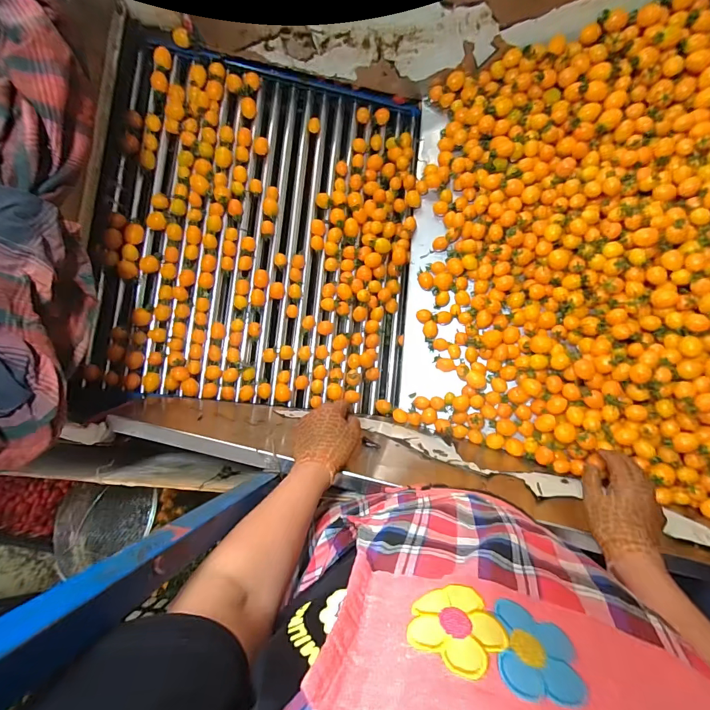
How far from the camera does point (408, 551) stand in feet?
0.763

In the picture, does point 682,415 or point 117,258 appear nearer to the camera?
point 682,415

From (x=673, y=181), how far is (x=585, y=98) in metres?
0.196

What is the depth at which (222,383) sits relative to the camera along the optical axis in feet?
2.265

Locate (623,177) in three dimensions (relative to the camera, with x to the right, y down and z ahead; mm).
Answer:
(428, -283, 620)

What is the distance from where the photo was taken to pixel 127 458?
67.6 centimetres

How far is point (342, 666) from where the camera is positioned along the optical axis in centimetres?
15.8

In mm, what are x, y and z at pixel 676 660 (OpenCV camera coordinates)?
(146, 139, 177)

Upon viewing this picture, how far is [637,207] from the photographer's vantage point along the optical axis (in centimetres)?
59.3

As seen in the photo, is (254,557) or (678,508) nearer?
(254,557)

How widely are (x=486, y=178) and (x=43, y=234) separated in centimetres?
65.4

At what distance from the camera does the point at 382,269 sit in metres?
0.764

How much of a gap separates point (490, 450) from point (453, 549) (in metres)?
0.449

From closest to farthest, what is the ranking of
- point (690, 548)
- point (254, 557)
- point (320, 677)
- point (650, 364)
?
point (320, 677) → point (254, 557) → point (690, 548) → point (650, 364)

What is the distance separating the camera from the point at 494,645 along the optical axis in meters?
0.165

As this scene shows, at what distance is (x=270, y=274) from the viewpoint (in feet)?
2.363

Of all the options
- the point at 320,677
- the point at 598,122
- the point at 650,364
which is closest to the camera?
the point at 320,677

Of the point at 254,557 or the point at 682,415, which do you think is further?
the point at 682,415

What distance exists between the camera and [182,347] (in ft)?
2.215

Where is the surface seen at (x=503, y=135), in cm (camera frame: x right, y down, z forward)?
(26.3, -38.9, 68.9)

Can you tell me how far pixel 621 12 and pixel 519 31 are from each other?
0.493 ft

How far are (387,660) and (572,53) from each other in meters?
0.876

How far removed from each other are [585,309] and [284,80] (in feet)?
2.298
